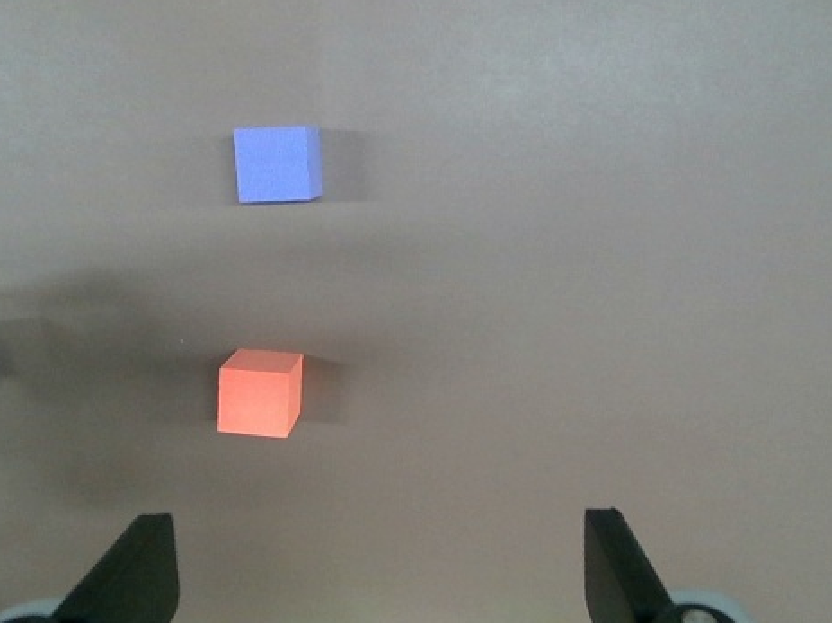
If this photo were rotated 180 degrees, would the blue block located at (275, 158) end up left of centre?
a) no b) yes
a) no
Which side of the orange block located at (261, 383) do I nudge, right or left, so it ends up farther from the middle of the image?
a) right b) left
a) right
